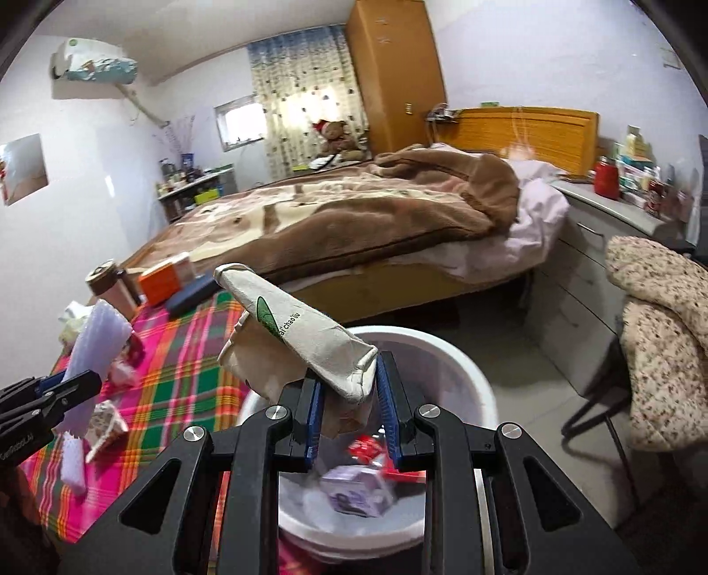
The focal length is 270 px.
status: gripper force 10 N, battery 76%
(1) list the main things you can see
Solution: A bed with a brown blanket, a wooden wardrobe, patterned curtains, a teddy bear, a grey drawer unit, a plaid cloth, a beige pouch and a white bin.
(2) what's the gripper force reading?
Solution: 10 N
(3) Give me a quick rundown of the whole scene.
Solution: It's a cluttered bedroom with a bed at the back, a tall wooden wardrobe and a wall-mounted air conditioner. In front, a gripper is at a beige pouch above a white bin that has some packaging in it. A plaid-covered surface with assorted items is on the left, and a chair with a spotted fleecy cover is on the right.
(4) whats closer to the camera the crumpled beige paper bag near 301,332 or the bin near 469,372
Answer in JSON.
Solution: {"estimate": "crumpled beige paper bag"}
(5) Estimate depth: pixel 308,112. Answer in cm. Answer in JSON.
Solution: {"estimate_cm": 223}
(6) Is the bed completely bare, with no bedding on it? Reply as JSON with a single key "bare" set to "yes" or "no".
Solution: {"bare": "no"}
